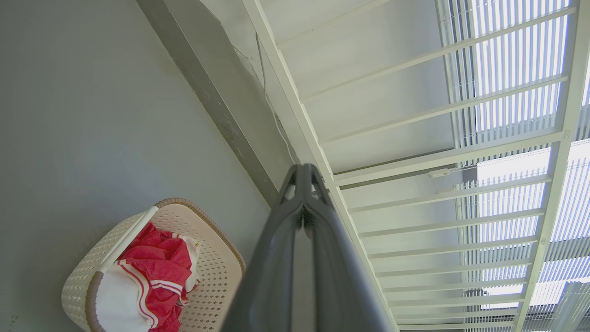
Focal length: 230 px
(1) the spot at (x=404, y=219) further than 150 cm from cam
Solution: No
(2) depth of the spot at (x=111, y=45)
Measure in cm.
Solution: 46.6 cm
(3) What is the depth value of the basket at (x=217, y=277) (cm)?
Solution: 49.9 cm
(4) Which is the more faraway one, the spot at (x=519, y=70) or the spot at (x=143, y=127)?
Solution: The spot at (x=519, y=70)
